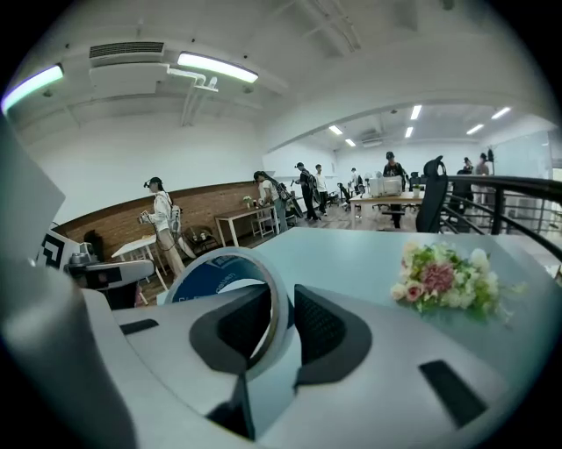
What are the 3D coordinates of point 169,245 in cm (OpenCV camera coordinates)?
(-156.0, 33.5, 150.2)

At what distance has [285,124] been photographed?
8.629 feet

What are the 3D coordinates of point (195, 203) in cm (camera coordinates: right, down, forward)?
(-178.1, -38.9, 244.7)

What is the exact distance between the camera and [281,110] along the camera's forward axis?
2569 millimetres

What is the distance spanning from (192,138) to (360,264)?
3336mm

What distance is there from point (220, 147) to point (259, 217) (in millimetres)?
1981

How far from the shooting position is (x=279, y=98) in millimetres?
2468

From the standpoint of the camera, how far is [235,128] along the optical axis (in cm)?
284.0

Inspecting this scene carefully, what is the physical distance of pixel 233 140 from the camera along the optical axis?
282.8cm

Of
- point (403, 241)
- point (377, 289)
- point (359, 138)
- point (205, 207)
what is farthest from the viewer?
point (359, 138)

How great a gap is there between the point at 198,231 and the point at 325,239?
263.0cm

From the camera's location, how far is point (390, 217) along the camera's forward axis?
2.954 meters

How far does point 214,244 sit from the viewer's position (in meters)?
2.707

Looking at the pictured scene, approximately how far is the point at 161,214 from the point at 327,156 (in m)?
6.764

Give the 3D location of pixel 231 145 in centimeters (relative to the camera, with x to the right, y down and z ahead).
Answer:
(-120.9, -184.2, 281.7)

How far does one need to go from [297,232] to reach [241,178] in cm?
281.9

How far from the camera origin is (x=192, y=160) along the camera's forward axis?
2.259 metres

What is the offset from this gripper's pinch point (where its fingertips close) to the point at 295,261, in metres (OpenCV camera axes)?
(0.055, 0.089, 0.353)

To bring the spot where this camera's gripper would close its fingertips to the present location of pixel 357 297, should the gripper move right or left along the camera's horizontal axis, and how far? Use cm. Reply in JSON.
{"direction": "right", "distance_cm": 17.5}

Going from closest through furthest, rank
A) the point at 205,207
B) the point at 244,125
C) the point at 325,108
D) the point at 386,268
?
the point at 386,268, the point at 325,108, the point at 205,207, the point at 244,125

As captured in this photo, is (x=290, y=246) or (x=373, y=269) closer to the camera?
(x=373, y=269)

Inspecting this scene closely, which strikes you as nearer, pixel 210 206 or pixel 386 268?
pixel 386 268

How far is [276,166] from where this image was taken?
3831 mm

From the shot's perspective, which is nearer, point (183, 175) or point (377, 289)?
point (377, 289)

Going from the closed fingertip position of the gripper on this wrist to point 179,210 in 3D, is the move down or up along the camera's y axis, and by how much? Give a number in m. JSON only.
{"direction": "up", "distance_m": 0.238}

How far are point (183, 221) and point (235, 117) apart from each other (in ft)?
9.232

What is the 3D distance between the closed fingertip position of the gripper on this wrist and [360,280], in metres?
0.301
